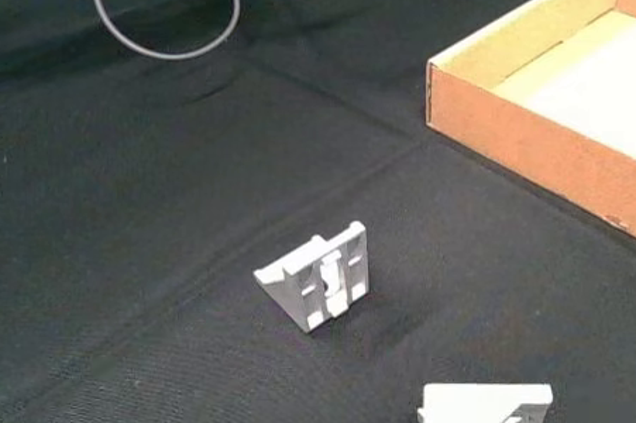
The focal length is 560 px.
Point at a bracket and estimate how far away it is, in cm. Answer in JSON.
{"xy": [315, 281], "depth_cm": 21.1}
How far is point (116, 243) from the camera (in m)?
0.271
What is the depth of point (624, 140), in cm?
30.3
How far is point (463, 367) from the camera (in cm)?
21.8
